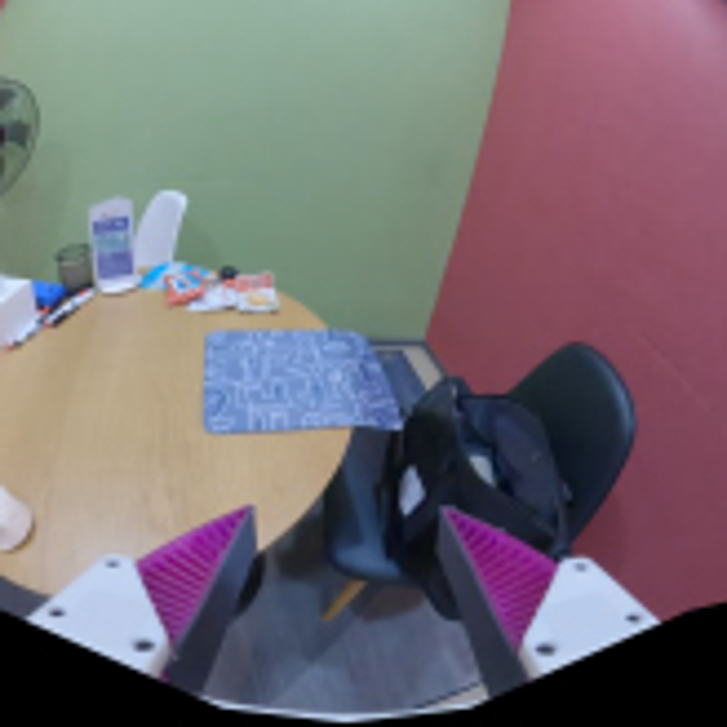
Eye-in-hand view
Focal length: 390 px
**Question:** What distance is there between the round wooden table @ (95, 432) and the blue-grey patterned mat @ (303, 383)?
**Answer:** 32 cm

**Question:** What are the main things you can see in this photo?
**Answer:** A wooden table with a patterned mat, snack-like packets, pens and a cup, plus chairs, a black bag, part of a fan and gripper fingers.

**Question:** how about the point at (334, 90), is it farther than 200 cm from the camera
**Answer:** no

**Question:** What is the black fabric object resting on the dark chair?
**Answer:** It is a black bag that looks like a backpack.

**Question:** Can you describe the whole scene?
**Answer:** A gripper with two fingers faces a round table in a room with green and red walls. Small items are gathered toward the far side of the tabletop, and a mat lies near its right edge. A dark chair with a black bag on it stands to the right of the table.

